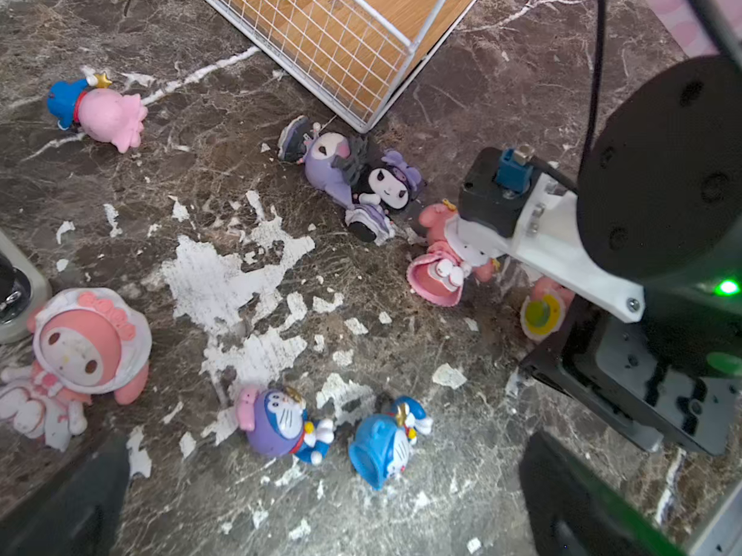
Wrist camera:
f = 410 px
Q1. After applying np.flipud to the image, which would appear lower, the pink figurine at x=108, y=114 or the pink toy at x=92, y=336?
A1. The pink figurine

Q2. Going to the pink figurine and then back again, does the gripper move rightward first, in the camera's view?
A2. No

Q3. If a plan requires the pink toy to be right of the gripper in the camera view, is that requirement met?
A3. No

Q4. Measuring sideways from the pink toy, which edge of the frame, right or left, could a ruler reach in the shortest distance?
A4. Left

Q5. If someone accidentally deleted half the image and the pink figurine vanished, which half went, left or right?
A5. Left

